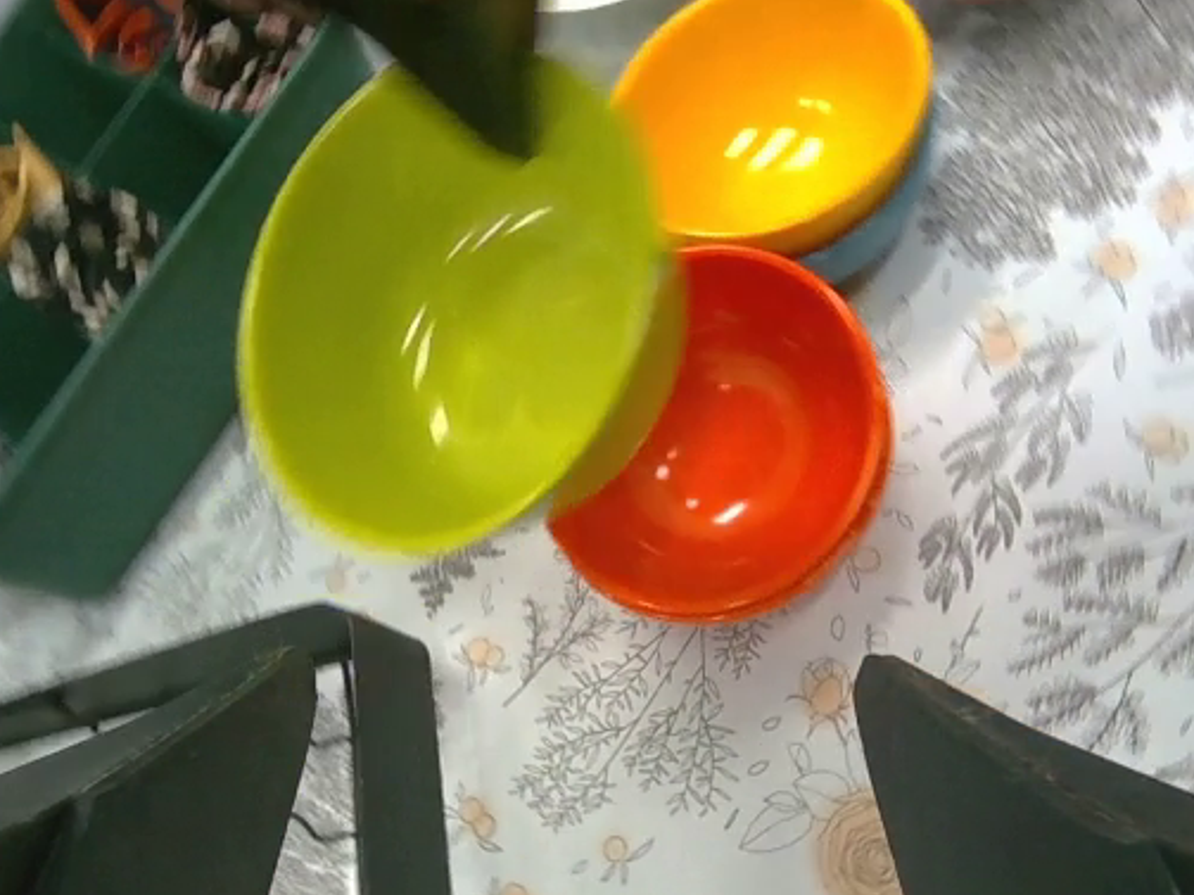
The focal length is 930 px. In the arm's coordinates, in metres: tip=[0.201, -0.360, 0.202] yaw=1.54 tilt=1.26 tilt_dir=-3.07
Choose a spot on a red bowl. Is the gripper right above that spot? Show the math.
Red bowl: pixel (741, 449)
Spot straight below the gripper: (753, 805)
Gap right in the picture ≈ 0.009 m
Gap up in the picture ≈ 0.112 m
Picture right, in the arm's axes = (cos(yaw), sin(yaw)) = (cos(1.54), sin(1.54)) = (0.031, 1.000)
Picture up, in the arm's axes = (-sin(yaw), cos(yaw)) = (-1.000, 0.031)
Move = gap right × picture right + gap up × picture up = 0.009 × (0.031, 1.000) + 0.112 × (-1.000, 0.031) = (-0.112, 0.012) m
Target = tip + move = (0.201, -0.360) + (-0.112, 0.012) = (0.089, -0.348) m
Distance to move = √((-0.112)² + 0.012²) = 0.113 m
Lined up (within 0.02 m)? 0.113 ≥ 0.02, so no
